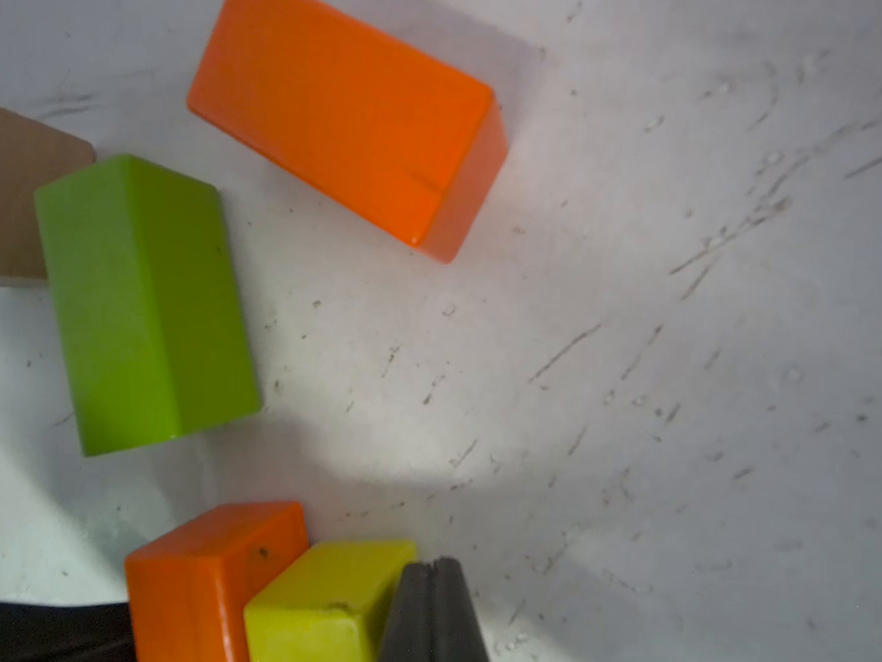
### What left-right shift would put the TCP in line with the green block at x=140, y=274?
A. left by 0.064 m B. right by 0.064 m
A. left by 0.064 m

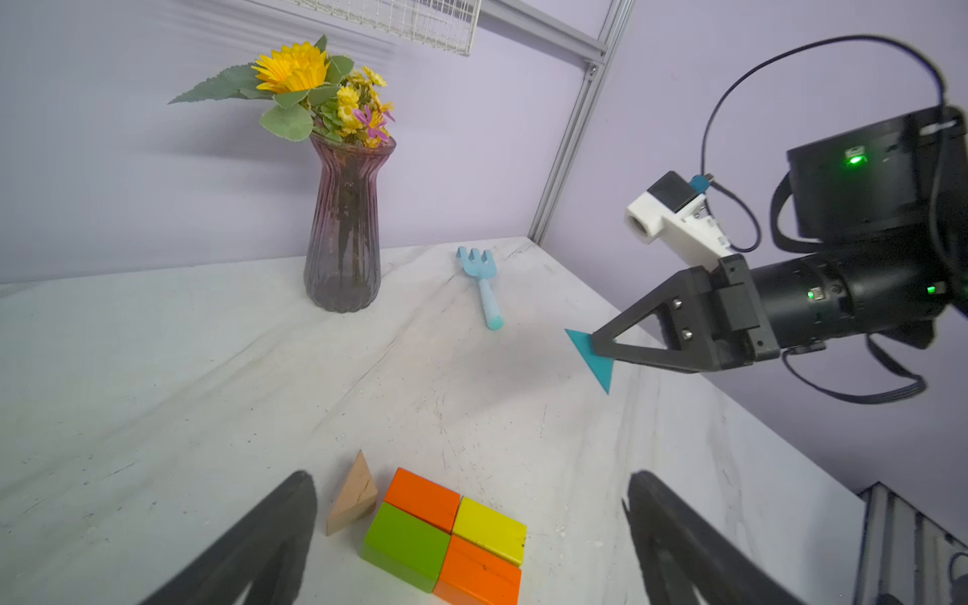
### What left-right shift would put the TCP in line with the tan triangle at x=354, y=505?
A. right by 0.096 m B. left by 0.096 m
B. left by 0.096 m

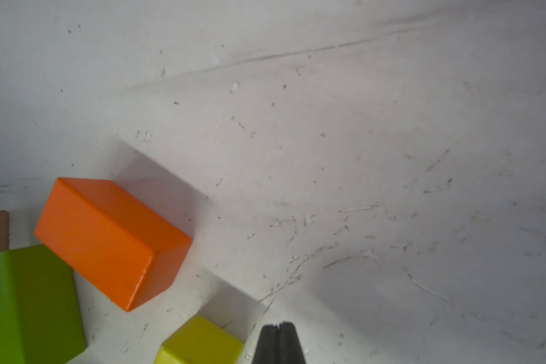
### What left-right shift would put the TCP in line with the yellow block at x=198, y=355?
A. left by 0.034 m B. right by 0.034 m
A. left by 0.034 m

